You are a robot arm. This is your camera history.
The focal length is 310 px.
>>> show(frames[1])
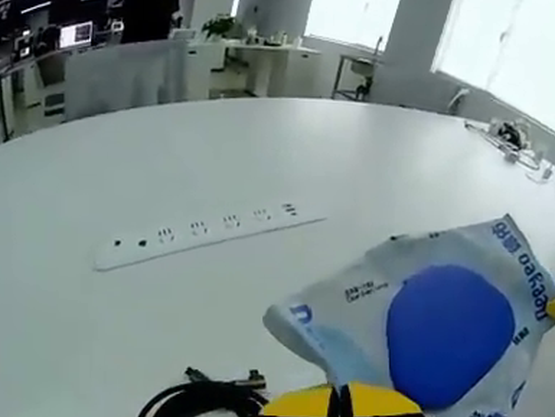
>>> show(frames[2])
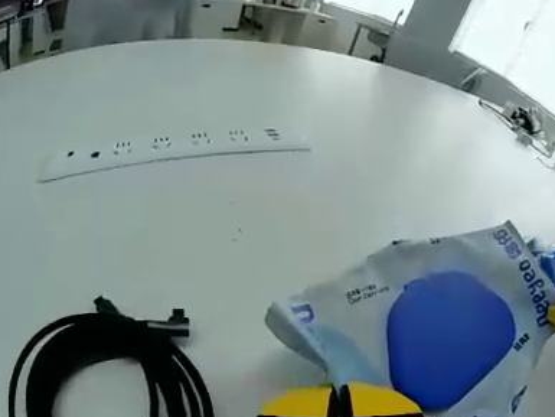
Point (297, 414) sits 8 cm from the camera.
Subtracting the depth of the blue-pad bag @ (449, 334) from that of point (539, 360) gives 3 cm.
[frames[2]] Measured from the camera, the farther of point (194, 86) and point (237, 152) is point (194, 86).
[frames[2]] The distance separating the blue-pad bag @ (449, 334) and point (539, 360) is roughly 15 cm.
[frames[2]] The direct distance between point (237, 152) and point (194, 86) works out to 20 cm.
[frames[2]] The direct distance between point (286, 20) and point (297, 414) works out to 366 cm.
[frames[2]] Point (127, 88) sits 40 cm from the camera.
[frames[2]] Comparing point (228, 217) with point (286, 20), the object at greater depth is point (286, 20).
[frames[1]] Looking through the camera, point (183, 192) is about 43 cm away.
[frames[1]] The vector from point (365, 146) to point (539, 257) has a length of 44 cm.
